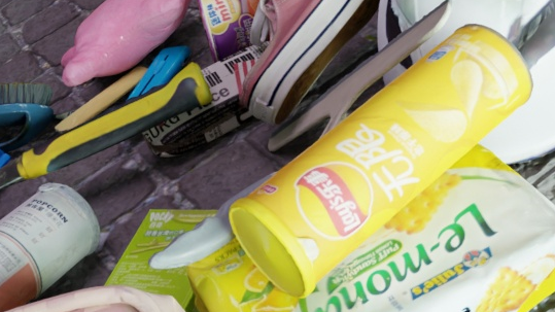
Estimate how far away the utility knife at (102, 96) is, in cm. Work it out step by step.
Edge pixels: (59, 132), (147, 68)
Physical span across the line of sight ≈ 11.2 cm
Span in pixels = √((147 − 59)² + (132 − 68)²) = 109 px
Focal length ≈ 940 px
Depth = focal length × physical span / span in pixels = 940 × 11.2 / 109 = 96.6 cm
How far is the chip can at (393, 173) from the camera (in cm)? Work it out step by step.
Edge pixels: (255, 265), (507, 41)
Physical span across the line of sight ≈ 21.8 cm
Span in pixels = √((507 − 255)² + (265 − 41)²) = 337 px
Depth = focal length × physical span / span in pixels = 940 × 21.8 / 337 = 60.8 cm
